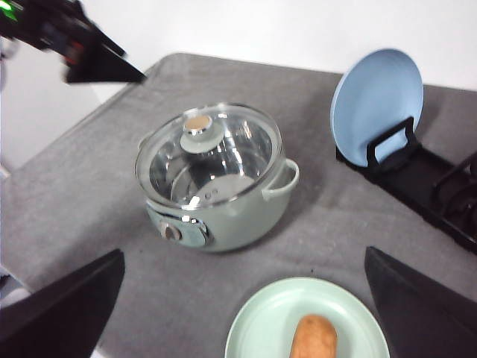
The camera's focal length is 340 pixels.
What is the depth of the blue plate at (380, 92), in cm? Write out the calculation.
Real span ≈ 19.1 cm
Opposite edges: (333, 136), (418, 71)
Span in the image = sqrt((418 - 333)^2 + (136 - 71)^2) = 107 px
Distance from the camera = focal length * real span / span in the image = 340 * 19.1 / 107 = 60.7 cm
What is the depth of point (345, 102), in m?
0.554
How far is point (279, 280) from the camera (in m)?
0.512
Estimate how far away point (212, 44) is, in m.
1.030
